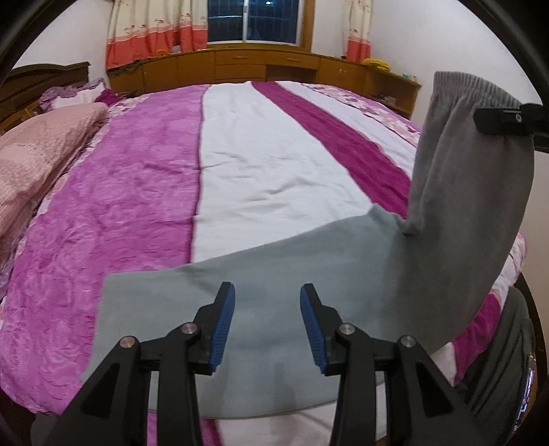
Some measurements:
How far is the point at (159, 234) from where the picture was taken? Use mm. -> 258mm from the camera.
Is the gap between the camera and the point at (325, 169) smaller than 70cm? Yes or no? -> Yes
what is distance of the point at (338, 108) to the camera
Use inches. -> 28.9in from the camera.
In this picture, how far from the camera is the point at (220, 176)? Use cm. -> Approximately 35.8cm.
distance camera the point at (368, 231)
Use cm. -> I'd estimate 25.8cm.
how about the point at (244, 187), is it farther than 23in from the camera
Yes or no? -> No
